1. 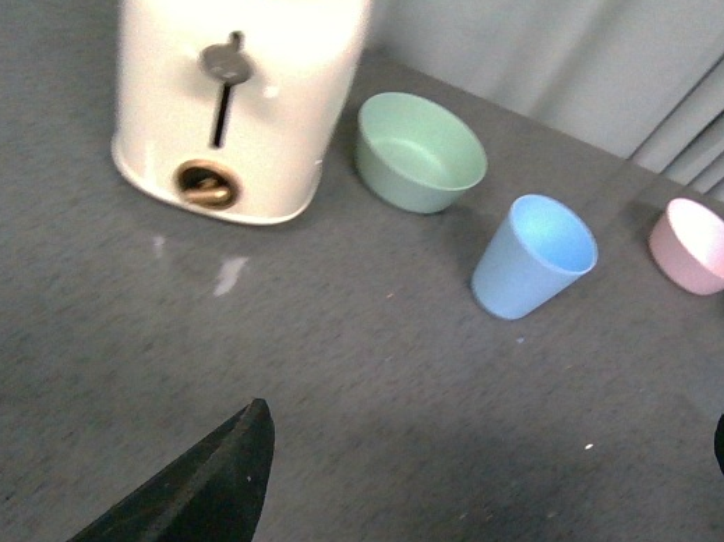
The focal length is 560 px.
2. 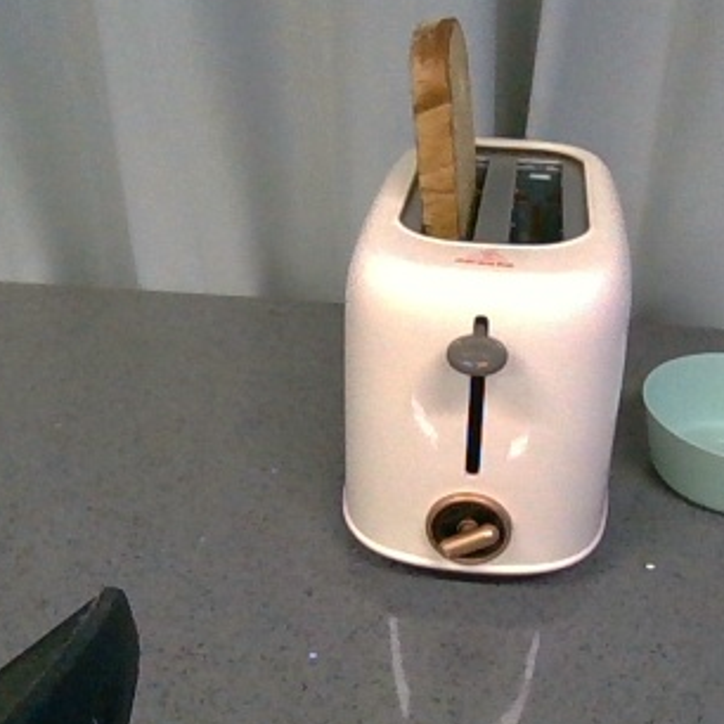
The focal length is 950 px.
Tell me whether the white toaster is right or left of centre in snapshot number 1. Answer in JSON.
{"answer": "left"}
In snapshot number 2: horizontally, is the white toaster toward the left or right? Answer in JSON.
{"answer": "right"}
